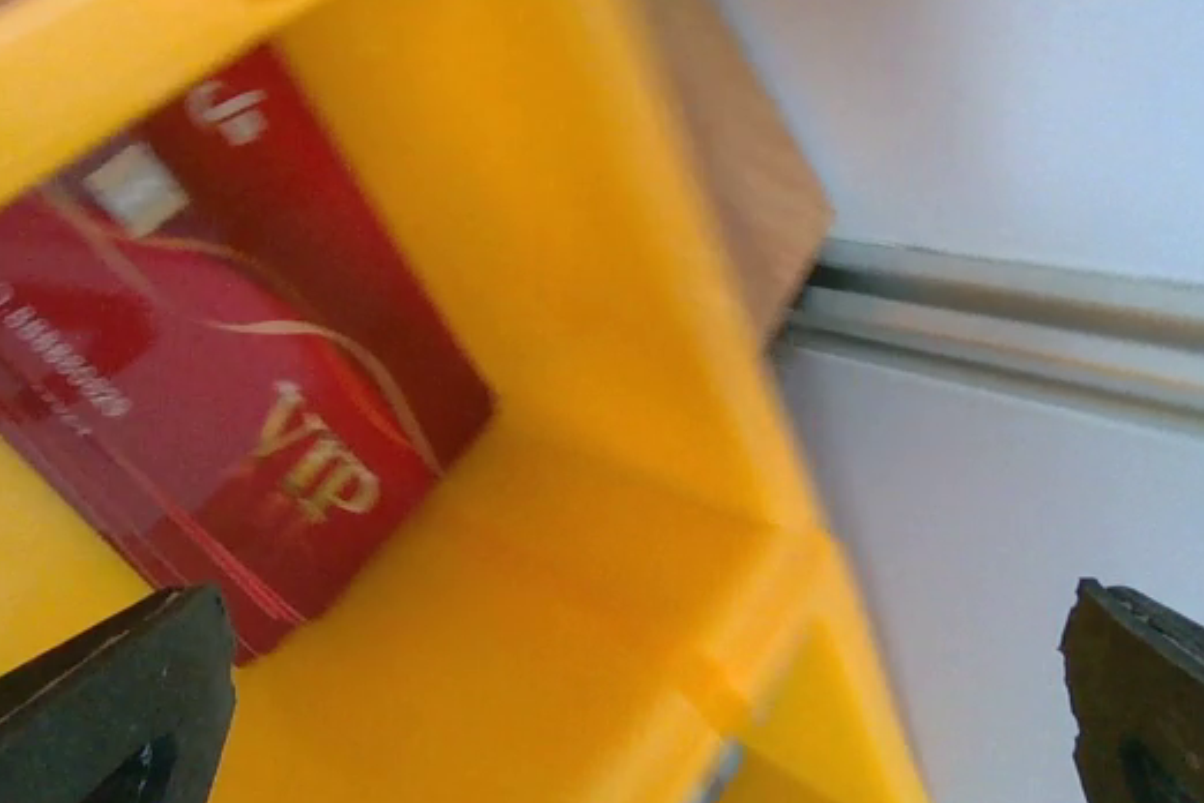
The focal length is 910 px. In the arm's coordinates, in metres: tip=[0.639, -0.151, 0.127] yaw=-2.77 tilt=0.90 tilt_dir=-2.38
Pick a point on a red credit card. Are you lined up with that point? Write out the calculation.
Red credit card: at (192, 326)
Where the gripper would land, going straight down: (270, 471)
Offset right in the picture ~ -0.011 m
Offset up in the picture ~ 0.026 m
Picture right, in the arm's axes = (cos(yaw), sin(yaw)) = (cos(-2.77), sin(-2.77)) = (-0.932, -0.363)
Picture up, in the arm's axes = (-sin(yaw), cos(yaw)) = (0.363, -0.932)
Move = offset right * picture right + offset up * picture up = -0.011 * (-0.932, -0.363) + 0.026 * (0.363, -0.932) = (0.020, -0.020) m
New position = tip + move = (0.639, -0.151) + (0.020, -0.020) = (0.659, -0.171) m
Distance to move = sqrt(0.020**2 + (-0.020)**2) = 0.028 m
Lined up (within 0.02 m)? 0.028 >= 0.02, so no
